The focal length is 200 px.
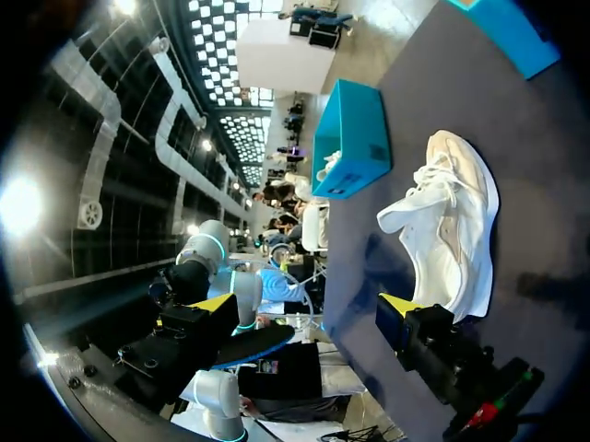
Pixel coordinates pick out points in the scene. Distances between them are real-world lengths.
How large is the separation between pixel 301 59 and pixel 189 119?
4.540 meters

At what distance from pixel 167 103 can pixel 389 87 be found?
6.707 metres

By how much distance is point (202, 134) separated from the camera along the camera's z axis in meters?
6.496

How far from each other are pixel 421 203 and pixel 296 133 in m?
7.110

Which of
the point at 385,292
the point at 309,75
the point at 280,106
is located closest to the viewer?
the point at 385,292

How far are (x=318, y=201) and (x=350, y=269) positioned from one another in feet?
4.454

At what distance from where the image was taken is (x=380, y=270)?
48.6 centimetres

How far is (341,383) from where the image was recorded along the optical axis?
729mm

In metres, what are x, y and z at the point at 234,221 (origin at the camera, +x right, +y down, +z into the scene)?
(-3.119, -0.212, 7.863)

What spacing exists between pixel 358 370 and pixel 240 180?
8.446 meters

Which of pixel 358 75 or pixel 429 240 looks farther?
pixel 358 75

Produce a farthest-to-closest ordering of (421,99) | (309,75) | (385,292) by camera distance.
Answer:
(309,75) > (385,292) > (421,99)

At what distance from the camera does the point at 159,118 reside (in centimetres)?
384.3

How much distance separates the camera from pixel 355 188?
0.636 metres

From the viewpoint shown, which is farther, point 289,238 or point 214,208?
point 214,208

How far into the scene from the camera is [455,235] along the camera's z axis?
0.545 feet

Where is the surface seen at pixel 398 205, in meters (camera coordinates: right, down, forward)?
(0.090, -0.020, 0.177)

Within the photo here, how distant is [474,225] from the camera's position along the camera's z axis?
0.555 feet

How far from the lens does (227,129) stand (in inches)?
275.12

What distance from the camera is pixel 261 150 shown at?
24.673 feet

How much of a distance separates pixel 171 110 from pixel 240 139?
3399 millimetres

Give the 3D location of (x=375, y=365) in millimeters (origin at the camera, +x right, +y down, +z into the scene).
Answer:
(187, 383, 411)

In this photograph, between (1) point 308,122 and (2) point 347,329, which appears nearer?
(2) point 347,329
